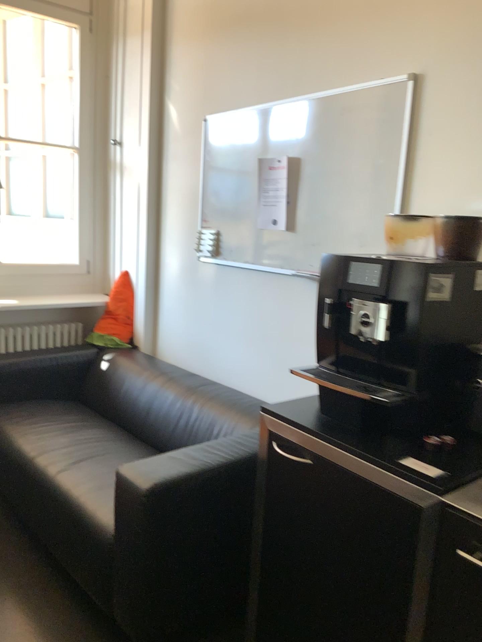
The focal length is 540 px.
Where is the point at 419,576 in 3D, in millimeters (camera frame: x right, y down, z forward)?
(379, 551, 1144)

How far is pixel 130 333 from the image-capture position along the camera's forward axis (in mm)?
3256

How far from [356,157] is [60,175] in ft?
8.03

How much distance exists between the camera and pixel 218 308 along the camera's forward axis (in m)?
2.65

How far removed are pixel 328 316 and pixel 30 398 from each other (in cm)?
206

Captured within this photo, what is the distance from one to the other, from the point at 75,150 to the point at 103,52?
633 mm

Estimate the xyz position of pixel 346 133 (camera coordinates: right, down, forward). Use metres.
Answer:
(0.38, -0.68, 1.95)

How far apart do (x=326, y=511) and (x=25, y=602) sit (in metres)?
1.31

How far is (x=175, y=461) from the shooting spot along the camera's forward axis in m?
1.74

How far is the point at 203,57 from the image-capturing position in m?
2.65

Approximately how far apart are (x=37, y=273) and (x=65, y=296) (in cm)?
22

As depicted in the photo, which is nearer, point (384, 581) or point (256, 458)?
point (384, 581)

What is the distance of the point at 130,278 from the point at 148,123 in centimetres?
91

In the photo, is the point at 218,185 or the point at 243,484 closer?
the point at 243,484

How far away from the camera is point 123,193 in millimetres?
3408

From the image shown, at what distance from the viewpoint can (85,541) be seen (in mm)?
1855

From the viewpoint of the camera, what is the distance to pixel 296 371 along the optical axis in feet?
5.12

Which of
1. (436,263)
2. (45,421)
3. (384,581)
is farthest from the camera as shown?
(45,421)

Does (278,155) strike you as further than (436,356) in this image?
Yes

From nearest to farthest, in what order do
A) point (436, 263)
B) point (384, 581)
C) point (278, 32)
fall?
point (384, 581), point (436, 263), point (278, 32)

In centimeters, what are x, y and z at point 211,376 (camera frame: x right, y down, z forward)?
(-16, 29, 276)

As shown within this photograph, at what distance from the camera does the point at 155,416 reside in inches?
99.6

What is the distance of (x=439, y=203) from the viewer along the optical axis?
5.56ft
